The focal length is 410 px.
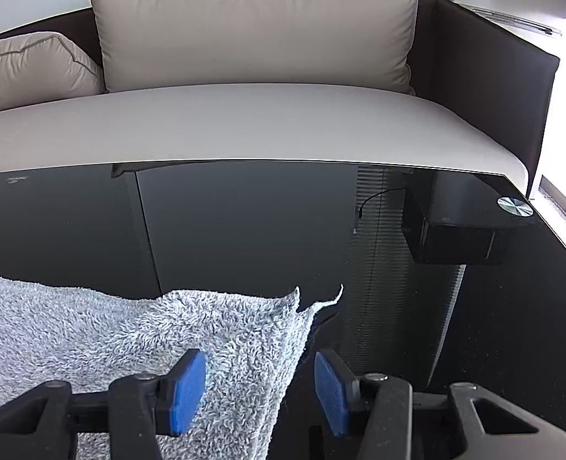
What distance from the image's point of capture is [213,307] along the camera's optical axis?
0.794 ft

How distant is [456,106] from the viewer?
916 mm

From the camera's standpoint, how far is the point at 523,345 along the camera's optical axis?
8.84 inches

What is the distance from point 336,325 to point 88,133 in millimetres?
690

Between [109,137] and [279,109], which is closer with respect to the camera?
[109,137]

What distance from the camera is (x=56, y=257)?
0.31 metres

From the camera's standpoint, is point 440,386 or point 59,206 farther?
point 59,206

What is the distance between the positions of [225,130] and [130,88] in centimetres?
62.2

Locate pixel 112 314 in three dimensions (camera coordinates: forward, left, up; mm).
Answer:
(245, 111, -54)

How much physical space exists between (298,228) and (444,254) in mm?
123

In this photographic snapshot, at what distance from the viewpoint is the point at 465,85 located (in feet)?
2.80

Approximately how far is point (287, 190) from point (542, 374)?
283 mm

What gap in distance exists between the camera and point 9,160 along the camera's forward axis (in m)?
0.64

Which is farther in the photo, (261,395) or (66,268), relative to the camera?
(66,268)

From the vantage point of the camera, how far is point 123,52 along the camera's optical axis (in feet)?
3.50

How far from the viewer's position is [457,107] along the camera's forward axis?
0.92 meters

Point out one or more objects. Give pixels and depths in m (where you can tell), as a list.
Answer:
- small round metal disc [514, 205]: 0.369 m
- towel [89, 355]
- large back cushion [258, 28]: 0.984 m

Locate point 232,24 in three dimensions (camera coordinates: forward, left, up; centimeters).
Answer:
(98.8, 12.7, 55.4)
